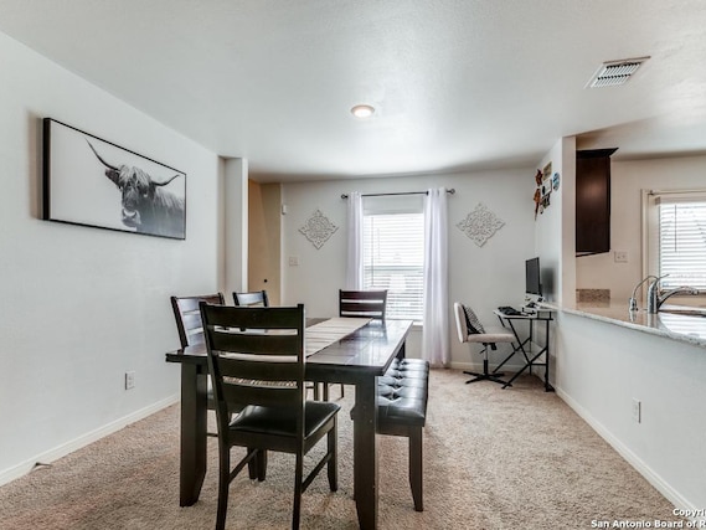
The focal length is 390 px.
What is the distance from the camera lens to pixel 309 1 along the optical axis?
5.53ft

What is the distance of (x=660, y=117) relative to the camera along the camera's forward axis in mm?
2899

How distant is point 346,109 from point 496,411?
2614 millimetres

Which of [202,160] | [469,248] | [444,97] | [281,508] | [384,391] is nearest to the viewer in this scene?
[281,508]

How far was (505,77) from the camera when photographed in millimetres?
2327

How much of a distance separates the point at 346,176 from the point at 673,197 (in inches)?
136

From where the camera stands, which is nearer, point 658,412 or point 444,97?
point 658,412

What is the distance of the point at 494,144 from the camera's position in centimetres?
357

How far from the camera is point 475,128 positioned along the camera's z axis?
10.4 feet

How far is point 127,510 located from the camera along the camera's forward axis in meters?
1.79

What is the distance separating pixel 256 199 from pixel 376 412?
13.1 feet

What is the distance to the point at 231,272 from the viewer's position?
13.3ft

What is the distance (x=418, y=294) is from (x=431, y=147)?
72.3 inches

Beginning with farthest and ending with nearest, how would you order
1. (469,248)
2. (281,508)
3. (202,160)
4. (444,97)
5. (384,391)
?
1. (469,248)
2. (202,160)
3. (444,97)
4. (384,391)
5. (281,508)

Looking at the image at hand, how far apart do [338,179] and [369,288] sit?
4.71 ft

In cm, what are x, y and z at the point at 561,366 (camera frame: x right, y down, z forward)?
(188, 92, 348)

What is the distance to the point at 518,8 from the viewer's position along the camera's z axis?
171 centimetres

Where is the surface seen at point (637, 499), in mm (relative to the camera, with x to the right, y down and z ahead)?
(1386, 1144, 1881)

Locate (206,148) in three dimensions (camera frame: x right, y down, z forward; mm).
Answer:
(-1412, -1125, 3729)

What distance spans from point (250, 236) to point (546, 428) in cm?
392

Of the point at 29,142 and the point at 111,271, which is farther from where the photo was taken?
the point at 111,271

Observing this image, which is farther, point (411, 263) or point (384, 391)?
point (411, 263)

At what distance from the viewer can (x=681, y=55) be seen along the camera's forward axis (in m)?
2.05
